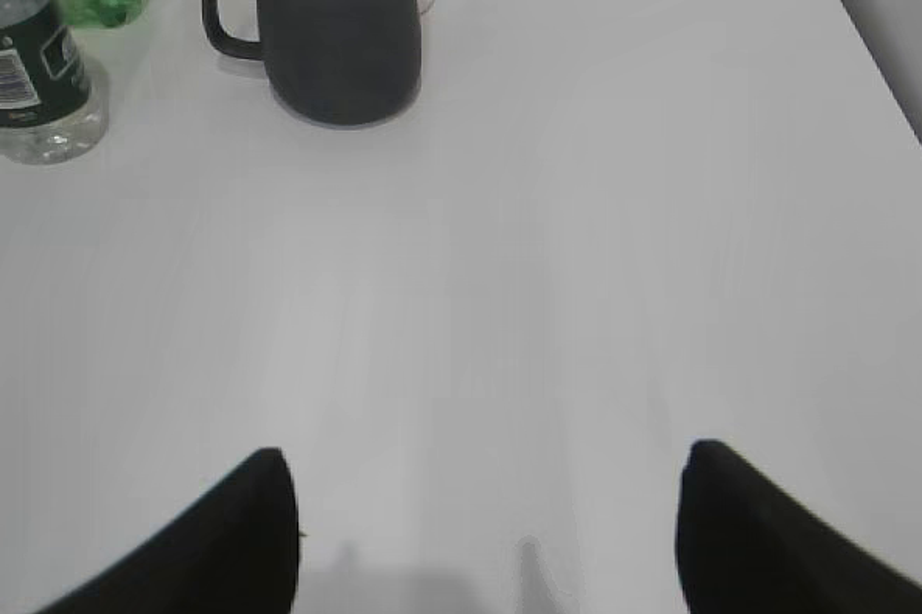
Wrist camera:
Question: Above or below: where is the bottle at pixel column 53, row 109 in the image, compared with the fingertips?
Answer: Above

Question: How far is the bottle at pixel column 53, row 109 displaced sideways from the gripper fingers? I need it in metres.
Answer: Left: 0.210 metres

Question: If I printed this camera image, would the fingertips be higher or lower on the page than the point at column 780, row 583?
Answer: Higher

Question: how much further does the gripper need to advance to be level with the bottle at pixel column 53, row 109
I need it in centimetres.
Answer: 29.7 centimetres

